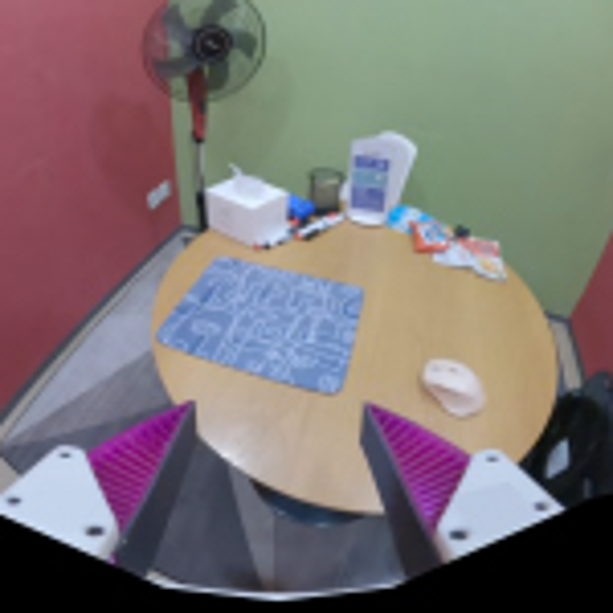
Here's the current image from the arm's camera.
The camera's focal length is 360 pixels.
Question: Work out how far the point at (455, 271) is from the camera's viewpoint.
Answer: Approximately 75.3 centimetres.

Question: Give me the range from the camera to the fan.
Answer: Approximately 90.0 centimetres.

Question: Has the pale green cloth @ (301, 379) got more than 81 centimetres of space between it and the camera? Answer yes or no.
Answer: I don't see a pale green cloth.

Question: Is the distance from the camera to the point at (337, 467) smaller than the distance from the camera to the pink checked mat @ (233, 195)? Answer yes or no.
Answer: This image doesn't seem to have a pink checked mat in it.

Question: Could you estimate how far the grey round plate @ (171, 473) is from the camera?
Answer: I'd need a view that shows the grey round plate, and this one doesn't.

